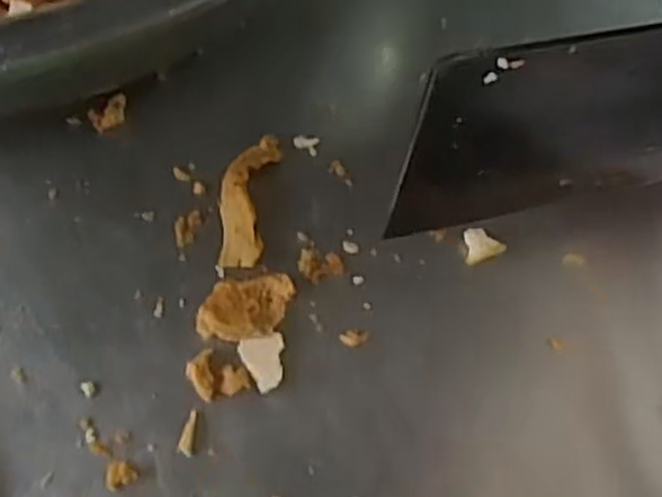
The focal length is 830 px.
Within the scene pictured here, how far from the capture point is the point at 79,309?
43.3 centimetres

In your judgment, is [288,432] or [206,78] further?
[206,78]

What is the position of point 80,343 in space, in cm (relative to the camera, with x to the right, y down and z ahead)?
(-13.1, 4.9, 42.9)

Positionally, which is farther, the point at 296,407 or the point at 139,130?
the point at 139,130

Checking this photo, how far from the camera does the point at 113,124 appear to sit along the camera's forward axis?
0.474 meters

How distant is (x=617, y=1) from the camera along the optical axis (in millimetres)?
528

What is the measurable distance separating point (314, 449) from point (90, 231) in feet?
0.551

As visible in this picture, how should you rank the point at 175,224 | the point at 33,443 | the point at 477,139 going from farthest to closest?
the point at 175,224
the point at 33,443
the point at 477,139

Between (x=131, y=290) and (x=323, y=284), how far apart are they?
10.3 cm

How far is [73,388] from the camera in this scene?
42.2cm

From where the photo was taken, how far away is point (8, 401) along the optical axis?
416 millimetres

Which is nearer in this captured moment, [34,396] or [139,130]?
[34,396]

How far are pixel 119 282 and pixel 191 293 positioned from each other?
3.9 cm

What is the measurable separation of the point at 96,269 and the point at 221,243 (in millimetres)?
68

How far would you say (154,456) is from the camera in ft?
1.360

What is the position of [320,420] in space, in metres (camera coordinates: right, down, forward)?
(-0.006, 0.088, 0.426)

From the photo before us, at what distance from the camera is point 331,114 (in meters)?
0.492

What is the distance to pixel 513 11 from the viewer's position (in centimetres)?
52.2

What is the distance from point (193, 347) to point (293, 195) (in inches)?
3.93

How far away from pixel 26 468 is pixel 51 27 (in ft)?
0.759

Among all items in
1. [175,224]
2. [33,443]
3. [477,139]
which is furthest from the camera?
[175,224]

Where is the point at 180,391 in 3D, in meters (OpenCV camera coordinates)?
(-0.077, 0.074, 0.425)

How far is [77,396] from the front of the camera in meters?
0.421
